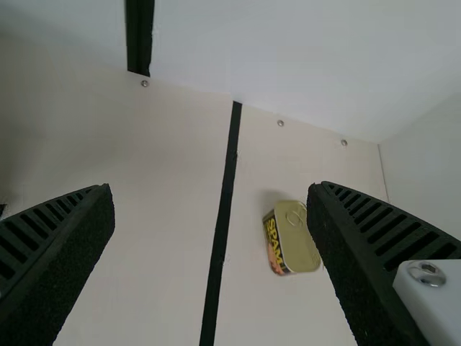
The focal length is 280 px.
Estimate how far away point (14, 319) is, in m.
0.061
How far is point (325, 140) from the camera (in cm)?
55.7
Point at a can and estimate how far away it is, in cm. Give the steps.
Location: (292, 250)
Endpoints: (285, 200), (296, 272)
Size in the image = √((296 - 285)² + (272 - 200)²) = 73 px
Real size ≈ 9.8 cm
Depth = focal length · real size / size in the image = 280 · 9.8 / 73 = 37.6 cm
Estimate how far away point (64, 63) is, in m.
0.460
